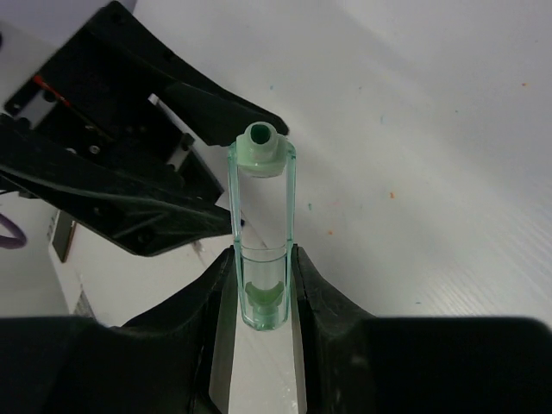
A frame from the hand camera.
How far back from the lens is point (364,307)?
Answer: about 0.306 m
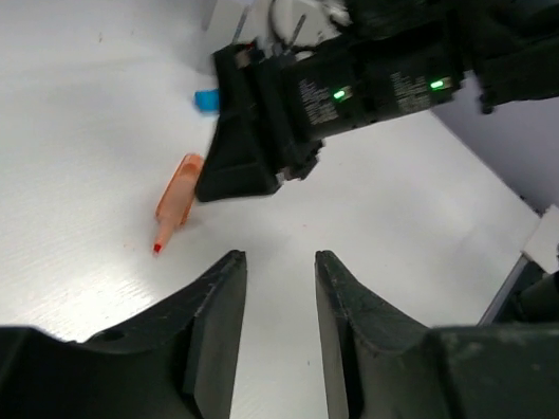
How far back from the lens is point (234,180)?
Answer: about 0.307 m
